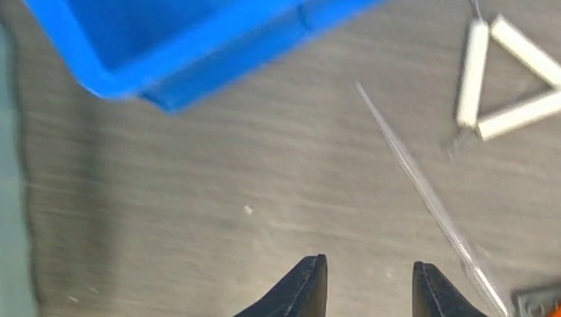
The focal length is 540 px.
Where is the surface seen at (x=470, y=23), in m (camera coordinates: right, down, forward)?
(0.105, -0.075, 0.294)

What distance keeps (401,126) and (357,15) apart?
65 millimetres

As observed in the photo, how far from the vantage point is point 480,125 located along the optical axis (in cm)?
28.4

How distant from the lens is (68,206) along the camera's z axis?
0.306 meters

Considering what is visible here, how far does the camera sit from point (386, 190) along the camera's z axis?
0.963 ft

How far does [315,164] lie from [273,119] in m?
0.033

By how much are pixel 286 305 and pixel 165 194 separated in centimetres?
20.8

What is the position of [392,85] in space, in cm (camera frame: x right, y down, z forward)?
(6.2, -4.0, 29.6)

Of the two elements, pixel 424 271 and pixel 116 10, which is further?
pixel 116 10

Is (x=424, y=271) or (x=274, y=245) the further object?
(x=274, y=245)

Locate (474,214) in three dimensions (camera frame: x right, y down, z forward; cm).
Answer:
(10.8, 3.1, 28.9)

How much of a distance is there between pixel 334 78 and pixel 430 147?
65mm

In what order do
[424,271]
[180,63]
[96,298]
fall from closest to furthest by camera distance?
[424,271] → [180,63] → [96,298]

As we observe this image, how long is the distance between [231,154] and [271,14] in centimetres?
10.3

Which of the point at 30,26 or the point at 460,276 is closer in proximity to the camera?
the point at 460,276

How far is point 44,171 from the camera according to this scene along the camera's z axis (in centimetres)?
30.8

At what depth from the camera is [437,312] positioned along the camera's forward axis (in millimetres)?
96

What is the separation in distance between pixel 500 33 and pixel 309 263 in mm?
210

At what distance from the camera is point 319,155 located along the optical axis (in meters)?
0.297

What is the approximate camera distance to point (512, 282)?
0.286 meters

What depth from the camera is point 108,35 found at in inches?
10.15

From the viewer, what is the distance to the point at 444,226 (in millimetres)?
290

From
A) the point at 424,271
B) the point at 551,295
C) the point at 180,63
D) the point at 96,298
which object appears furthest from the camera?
the point at 96,298
